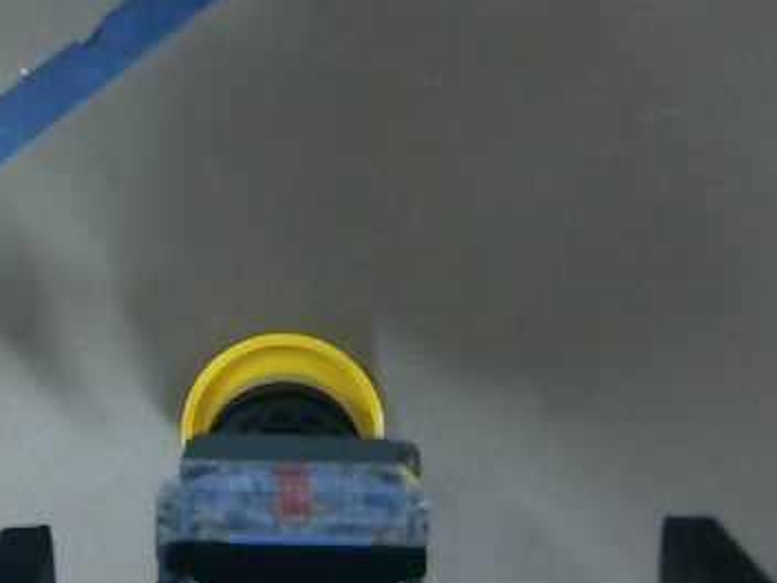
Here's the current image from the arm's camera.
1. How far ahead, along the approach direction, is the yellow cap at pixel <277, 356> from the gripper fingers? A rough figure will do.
4 cm.
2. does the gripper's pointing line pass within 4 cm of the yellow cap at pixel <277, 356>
Yes.
